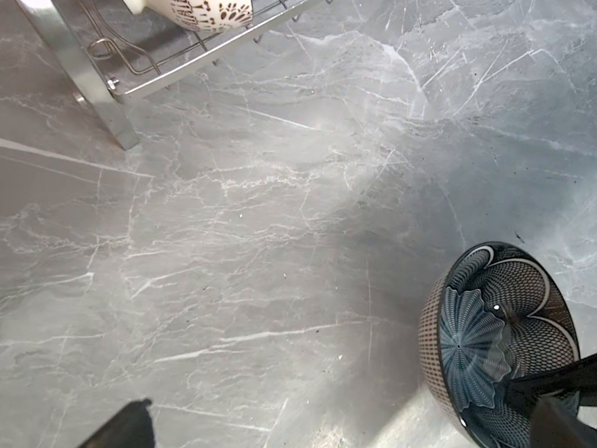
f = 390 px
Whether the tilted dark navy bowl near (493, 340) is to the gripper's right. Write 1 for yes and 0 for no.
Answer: 1
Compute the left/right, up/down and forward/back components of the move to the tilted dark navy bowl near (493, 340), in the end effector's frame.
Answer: right by 0.102 m; down by 0.114 m; forward by 0.137 m
